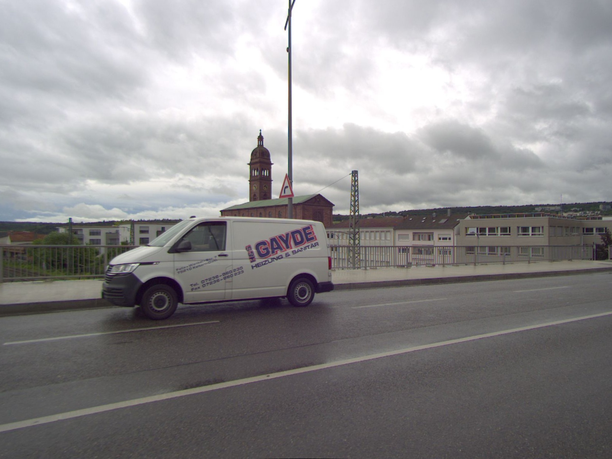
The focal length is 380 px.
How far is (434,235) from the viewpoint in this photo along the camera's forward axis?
74634mm

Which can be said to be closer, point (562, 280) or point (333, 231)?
point (333, 231)

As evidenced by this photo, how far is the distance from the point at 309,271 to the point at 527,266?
44.7ft

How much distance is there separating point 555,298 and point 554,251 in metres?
18.3

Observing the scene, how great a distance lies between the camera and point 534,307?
7.69 m

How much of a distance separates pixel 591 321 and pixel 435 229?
71.0 m

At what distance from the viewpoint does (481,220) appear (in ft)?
222

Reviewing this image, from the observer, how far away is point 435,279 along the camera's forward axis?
13924mm

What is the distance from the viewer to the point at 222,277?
7.44 metres

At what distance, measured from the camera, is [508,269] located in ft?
53.5

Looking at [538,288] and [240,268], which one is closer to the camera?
[240,268]

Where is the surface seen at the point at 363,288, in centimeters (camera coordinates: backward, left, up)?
(-1051, -162, -159)

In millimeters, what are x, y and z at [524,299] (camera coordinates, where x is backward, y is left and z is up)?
(-8973, -5221, -1599)

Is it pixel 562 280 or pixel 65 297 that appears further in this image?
pixel 562 280

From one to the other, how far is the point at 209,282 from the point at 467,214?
252 ft

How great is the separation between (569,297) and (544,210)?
2587 inches

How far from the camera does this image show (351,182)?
35279 mm

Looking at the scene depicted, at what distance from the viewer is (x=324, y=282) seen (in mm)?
8667

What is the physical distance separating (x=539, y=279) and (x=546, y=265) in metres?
5.52

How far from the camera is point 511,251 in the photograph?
2164cm

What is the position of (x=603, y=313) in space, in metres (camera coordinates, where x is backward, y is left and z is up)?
(-7.29, -5.76, -1.56)

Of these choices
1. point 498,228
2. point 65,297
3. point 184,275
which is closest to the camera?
point 184,275

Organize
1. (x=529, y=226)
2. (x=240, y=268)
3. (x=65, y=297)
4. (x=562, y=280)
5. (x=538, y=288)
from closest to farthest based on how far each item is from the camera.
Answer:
(x=240, y=268) → (x=65, y=297) → (x=538, y=288) → (x=562, y=280) → (x=529, y=226)
